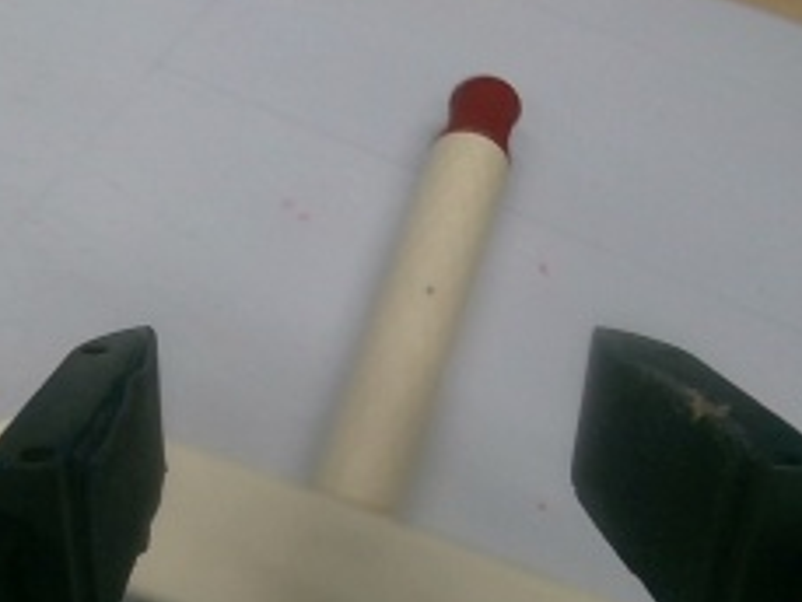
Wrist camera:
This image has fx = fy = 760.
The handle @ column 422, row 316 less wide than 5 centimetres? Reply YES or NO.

YES.

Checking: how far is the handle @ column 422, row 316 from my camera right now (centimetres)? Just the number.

20

